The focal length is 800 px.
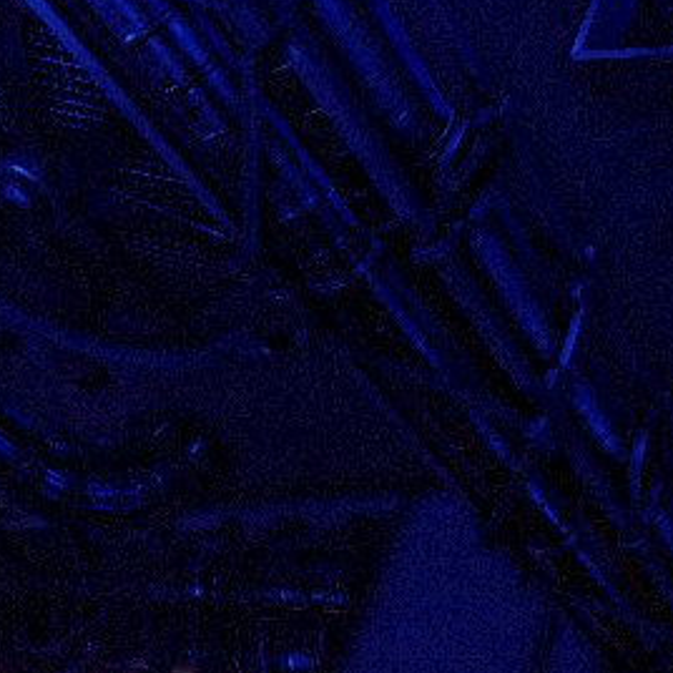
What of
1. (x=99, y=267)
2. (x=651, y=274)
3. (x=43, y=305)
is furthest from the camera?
(x=43, y=305)

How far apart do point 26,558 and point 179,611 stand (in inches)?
214

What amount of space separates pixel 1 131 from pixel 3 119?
7.4 inches

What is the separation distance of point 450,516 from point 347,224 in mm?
7854

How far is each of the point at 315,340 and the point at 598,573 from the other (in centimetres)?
278

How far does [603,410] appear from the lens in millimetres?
5036

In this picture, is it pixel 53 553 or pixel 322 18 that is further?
pixel 53 553

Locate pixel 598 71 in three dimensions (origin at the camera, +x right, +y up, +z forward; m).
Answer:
(1.33, 1.32, 3.94)

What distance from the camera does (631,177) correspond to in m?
6.59

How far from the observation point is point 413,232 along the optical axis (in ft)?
11.9

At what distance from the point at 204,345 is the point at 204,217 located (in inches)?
66.1

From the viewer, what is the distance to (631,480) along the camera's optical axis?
4.98m

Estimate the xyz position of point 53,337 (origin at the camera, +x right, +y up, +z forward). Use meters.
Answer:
(-3.31, -0.04, 10.12)

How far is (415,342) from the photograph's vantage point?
169 inches

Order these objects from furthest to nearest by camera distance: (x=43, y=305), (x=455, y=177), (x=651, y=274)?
(x=43, y=305)
(x=651, y=274)
(x=455, y=177)

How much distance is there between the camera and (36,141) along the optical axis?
7.97 meters

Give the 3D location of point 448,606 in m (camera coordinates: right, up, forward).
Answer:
(1.45, -3.43, 9.94)

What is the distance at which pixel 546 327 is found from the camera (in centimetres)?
464

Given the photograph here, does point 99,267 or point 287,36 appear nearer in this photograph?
point 287,36

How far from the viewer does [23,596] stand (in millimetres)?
20227

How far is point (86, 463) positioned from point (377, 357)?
814 cm

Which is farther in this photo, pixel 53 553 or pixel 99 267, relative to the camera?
pixel 53 553

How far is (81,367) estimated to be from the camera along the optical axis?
1023cm
